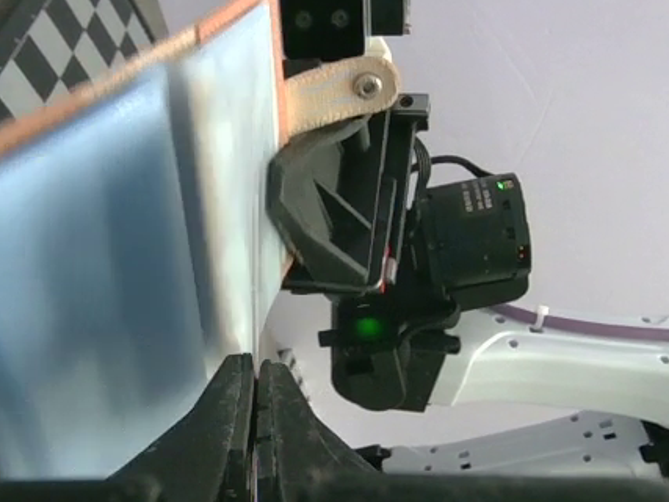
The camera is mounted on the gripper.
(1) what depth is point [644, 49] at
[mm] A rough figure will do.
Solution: 730 mm
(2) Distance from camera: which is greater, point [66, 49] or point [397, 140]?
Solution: point [66, 49]
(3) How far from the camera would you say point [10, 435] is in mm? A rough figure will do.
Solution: 124 mm
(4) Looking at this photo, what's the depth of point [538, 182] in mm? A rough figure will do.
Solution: 772 mm
